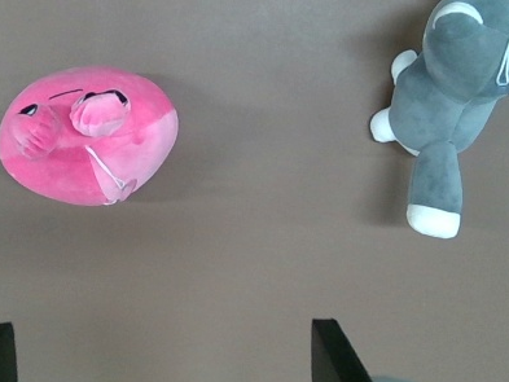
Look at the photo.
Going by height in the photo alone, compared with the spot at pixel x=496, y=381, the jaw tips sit higher.
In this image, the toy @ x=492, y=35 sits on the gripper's right.
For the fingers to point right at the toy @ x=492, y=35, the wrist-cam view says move up.
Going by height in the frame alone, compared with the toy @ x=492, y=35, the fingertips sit lower.
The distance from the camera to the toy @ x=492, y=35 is 0.44 metres.
